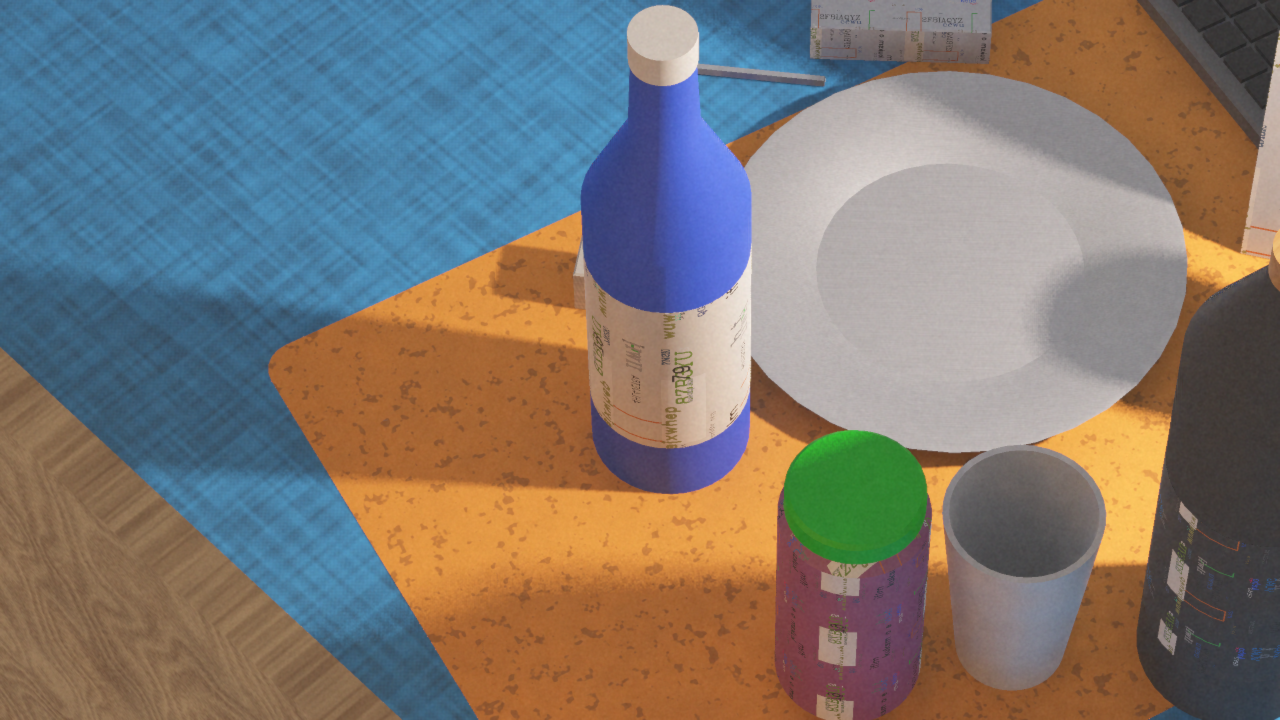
Compute the norm of the vector from the cup at <1019, 536> to point <517, 656>. (in m) Answer in JSON.
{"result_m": 0.24}

how far the bottle at <667, 276> from the plate at <959, 261>
(in m) Answer in JSON.
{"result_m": 0.26}

Tell me how far into the scene the plate at <959, 261> sits, measured from the camera. (in m) Answer in JSON.
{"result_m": 2.01}

Where along the depth axis is point <27, 310>, counting from the camera, in m? Answer in JSON.
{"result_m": 2.01}

What's the range from the camera to the cup at <1019, 536>, in m? Answer in JSON.
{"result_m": 1.87}

